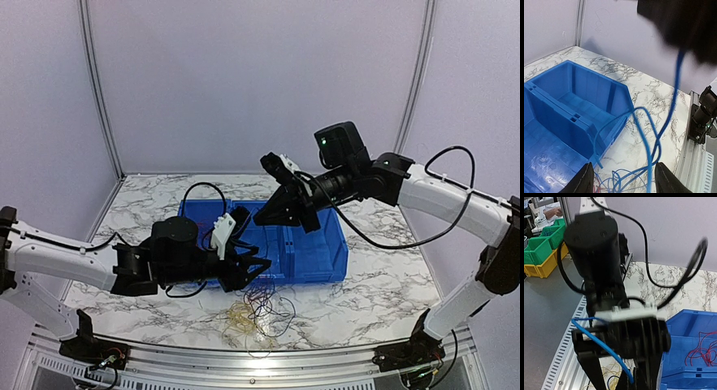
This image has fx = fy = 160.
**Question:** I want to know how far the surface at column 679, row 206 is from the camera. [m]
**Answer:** 0.523 meters.

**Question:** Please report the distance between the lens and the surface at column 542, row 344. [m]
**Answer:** 0.440 meters.

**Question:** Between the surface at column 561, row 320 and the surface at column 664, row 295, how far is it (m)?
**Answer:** 0.368 meters.

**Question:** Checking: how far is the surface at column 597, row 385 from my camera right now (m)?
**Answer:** 0.140 meters.

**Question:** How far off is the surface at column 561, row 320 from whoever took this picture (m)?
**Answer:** 0.504 meters.

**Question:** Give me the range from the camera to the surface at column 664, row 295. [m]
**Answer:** 0.539 meters.

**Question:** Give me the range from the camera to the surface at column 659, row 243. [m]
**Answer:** 0.669 meters.

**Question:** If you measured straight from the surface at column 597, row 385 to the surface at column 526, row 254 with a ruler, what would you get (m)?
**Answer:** 0.638 meters.

